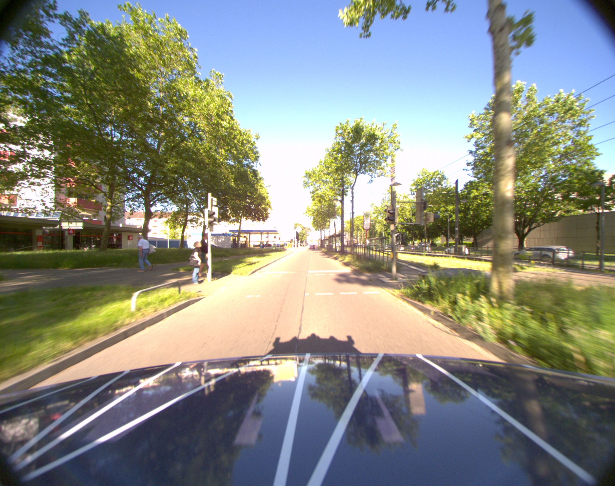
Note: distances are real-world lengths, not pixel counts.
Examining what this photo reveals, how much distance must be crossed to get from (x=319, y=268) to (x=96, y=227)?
3442 centimetres

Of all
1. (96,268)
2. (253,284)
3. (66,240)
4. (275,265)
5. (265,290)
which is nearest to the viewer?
(265,290)

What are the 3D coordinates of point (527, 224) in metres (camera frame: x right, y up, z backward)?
(31.72, 3.00, -31.26)

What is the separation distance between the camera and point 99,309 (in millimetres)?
4899

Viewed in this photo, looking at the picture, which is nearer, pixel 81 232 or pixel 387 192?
pixel 81 232

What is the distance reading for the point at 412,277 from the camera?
9.82m

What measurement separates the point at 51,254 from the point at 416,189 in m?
37.1

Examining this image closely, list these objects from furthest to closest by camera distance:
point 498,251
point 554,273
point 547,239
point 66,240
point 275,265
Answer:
point 547,239, point 66,240, point 275,265, point 554,273, point 498,251

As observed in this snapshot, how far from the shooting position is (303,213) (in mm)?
54510

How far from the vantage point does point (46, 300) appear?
5.54 m

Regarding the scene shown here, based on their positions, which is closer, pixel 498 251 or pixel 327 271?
pixel 498 251

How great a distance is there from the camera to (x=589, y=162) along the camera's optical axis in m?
25.4

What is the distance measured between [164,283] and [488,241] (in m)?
58.9

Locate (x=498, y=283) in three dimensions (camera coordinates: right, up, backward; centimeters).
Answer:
(332, -67, -377)

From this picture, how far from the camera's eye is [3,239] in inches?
877

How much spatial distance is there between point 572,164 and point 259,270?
4386 centimetres

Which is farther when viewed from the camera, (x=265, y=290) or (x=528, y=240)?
(x=528, y=240)

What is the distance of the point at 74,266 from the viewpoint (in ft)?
37.7

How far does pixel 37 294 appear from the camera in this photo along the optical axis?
605 cm

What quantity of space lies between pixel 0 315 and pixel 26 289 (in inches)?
132

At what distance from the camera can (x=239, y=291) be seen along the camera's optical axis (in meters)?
7.95

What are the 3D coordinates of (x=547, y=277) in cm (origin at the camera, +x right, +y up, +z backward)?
(1084, -144, -979)

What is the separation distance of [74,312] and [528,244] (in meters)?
55.8
